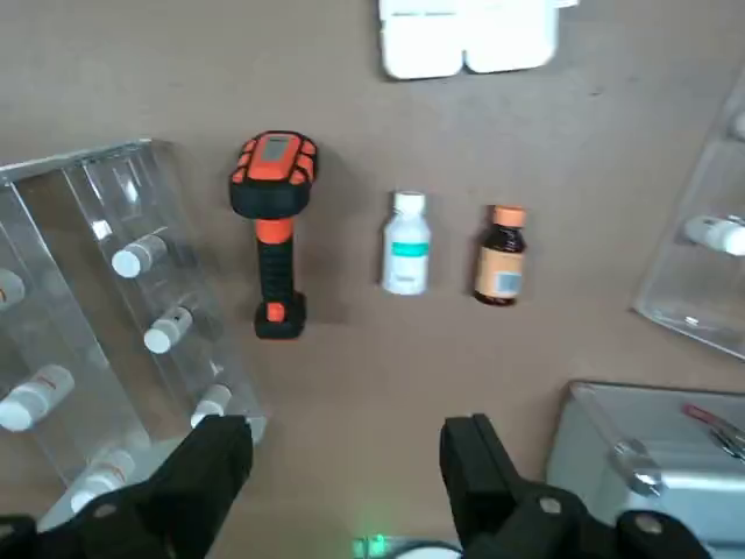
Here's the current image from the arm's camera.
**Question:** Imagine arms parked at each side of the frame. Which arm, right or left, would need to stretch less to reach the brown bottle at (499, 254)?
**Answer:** right

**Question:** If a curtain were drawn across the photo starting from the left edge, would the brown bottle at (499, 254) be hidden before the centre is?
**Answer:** no

